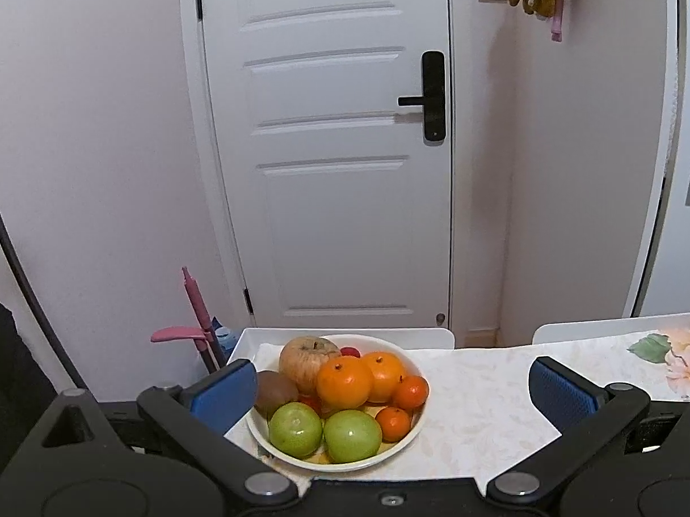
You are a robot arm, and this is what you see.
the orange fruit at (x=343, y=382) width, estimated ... 0.06m
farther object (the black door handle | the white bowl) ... the black door handle
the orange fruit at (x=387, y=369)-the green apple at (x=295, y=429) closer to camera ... the green apple
